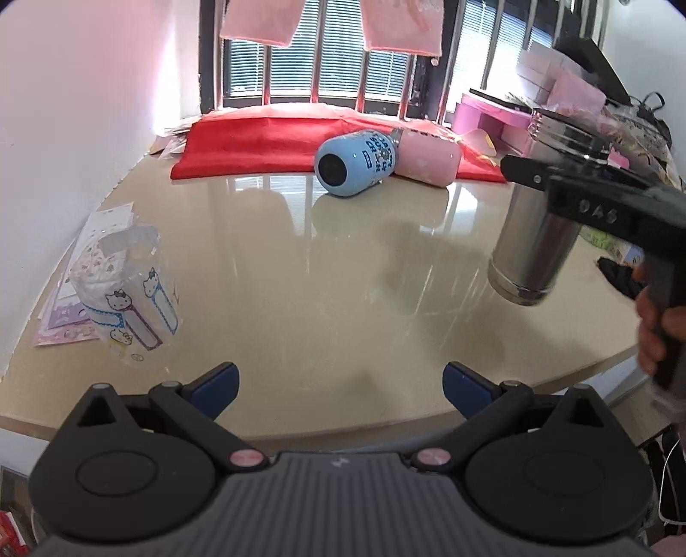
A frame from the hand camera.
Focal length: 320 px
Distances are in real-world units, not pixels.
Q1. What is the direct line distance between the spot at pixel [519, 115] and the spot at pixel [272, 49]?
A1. It comes to 68.2 cm.

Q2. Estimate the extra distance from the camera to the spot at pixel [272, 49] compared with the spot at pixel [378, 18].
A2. The spot at pixel [272, 49] sits 11.3 cm further back.

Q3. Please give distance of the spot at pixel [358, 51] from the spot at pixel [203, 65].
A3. Estimated: 44.6 cm.

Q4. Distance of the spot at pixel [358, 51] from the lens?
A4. 72.5 cm or so.

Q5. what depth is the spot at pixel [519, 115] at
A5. The depth is 64.9 cm.

